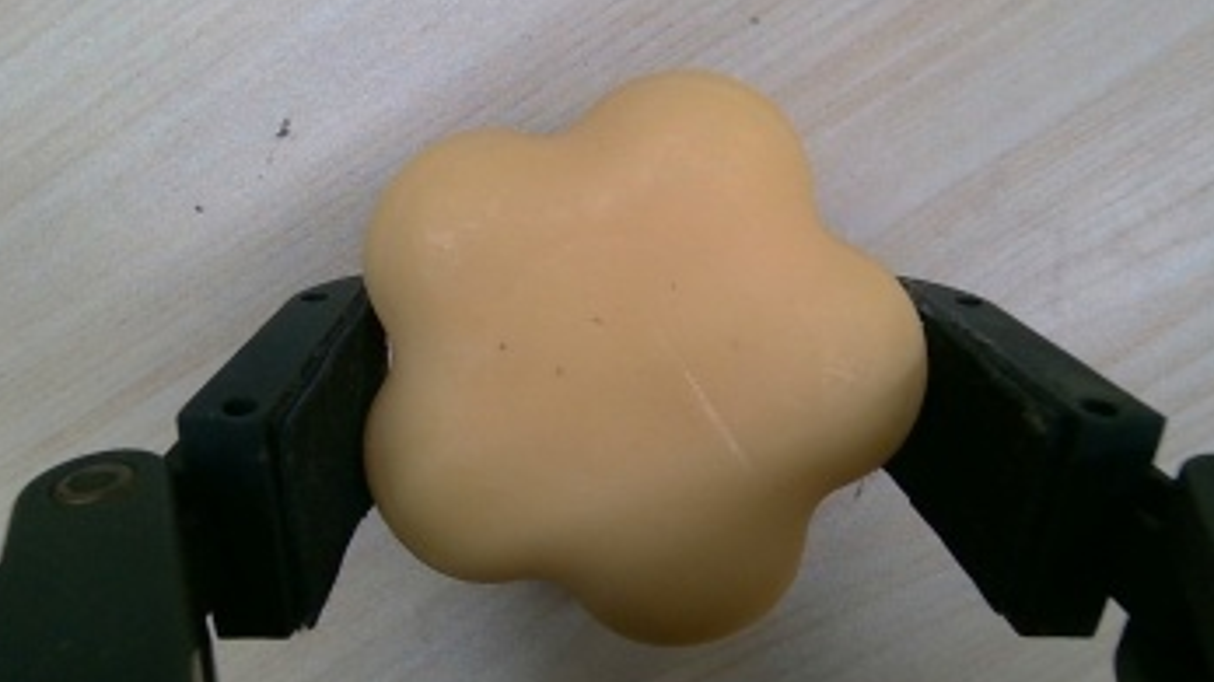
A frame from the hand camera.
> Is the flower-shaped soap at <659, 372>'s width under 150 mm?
Yes.
